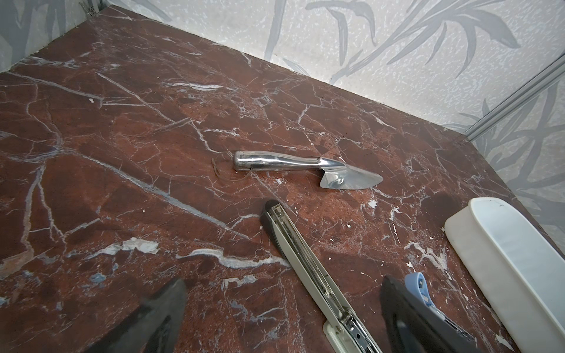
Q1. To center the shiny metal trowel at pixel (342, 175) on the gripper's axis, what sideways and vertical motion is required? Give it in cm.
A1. right 10.6 cm / down 6.3 cm

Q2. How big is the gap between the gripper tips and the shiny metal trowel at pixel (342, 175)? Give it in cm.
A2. 26.7 cm

